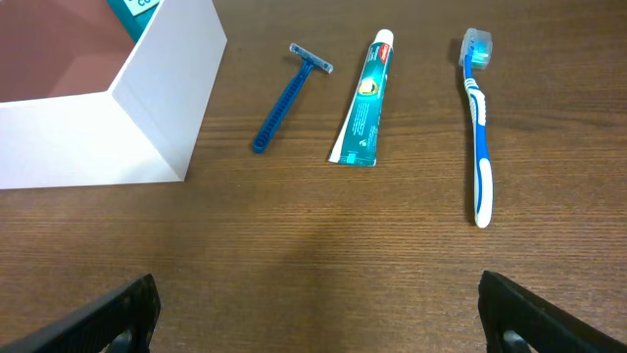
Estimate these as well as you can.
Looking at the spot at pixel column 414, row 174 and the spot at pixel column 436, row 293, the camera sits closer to the spot at pixel column 436, row 293.
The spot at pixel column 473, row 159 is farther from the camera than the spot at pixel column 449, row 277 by 43 mm.
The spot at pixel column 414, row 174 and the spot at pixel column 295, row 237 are 97 mm apart.
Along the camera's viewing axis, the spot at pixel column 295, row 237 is 215 mm out.
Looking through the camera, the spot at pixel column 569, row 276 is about 178 mm away.
